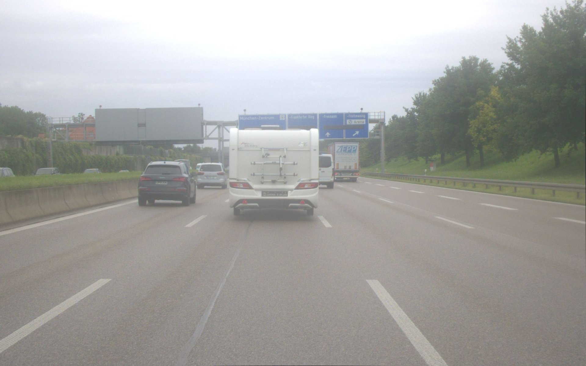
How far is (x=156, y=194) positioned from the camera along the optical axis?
3622cm

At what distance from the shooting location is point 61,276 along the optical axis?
14337 millimetres

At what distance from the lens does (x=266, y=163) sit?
27.1 metres

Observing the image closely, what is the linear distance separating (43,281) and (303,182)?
1427 cm

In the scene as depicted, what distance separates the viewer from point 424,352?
8678 millimetres

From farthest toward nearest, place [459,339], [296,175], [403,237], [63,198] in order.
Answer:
[63,198], [296,175], [403,237], [459,339]

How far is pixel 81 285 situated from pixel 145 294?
1.25m

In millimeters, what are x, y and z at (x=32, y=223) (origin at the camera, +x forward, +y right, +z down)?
(26318, -6509, 1099)

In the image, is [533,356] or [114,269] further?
[114,269]

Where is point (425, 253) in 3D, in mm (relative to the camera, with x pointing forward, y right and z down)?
(18501, 2373, 1307)

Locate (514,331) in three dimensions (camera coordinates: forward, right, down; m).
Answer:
(9.69, 2.07, 1.40)

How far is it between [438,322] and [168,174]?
26.6 metres

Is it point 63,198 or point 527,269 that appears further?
point 63,198

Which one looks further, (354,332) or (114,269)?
(114,269)

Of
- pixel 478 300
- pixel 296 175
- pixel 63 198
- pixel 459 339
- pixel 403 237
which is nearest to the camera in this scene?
pixel 459 339

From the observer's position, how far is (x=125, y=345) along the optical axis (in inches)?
358

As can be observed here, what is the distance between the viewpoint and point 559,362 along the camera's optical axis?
8191 millimetres

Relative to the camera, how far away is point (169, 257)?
1716cm

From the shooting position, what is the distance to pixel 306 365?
806 cm

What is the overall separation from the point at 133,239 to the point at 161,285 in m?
8.01

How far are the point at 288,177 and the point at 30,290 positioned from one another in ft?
49.3

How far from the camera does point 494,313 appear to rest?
11022 millimetres

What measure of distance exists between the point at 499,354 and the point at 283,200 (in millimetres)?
18650
